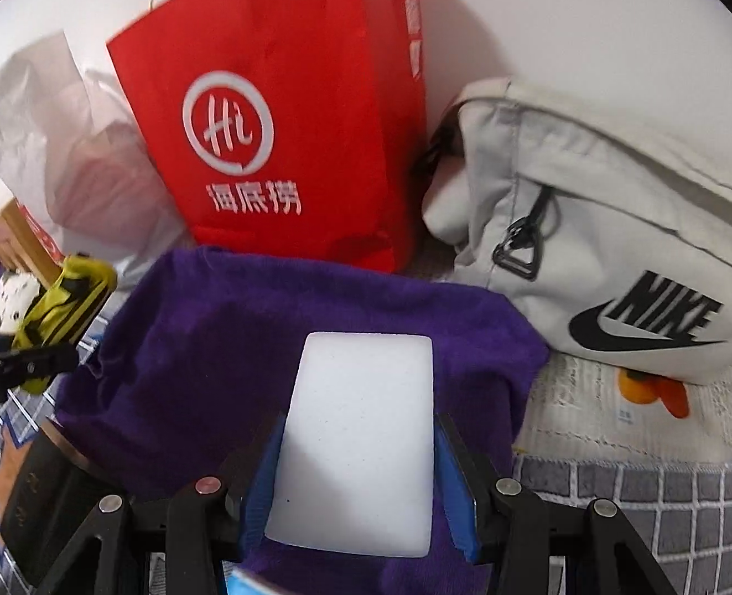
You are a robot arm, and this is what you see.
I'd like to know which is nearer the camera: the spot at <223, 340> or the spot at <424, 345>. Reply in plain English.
It looks like the spot at <424, 345> is nearer.
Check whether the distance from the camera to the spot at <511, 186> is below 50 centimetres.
yep
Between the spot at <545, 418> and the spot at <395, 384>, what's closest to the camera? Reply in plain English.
It's the spot at <395, 384>.
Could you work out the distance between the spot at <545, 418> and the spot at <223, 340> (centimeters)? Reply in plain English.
I'd say 25.6 centimetres.
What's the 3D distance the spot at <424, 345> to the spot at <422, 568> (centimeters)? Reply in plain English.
Around 10.8 centimetres, point to point.
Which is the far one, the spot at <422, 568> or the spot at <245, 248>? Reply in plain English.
The more distant is the spot at <245, 248>.
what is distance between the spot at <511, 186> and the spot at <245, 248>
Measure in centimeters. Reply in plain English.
I get 23.0 centimetres.
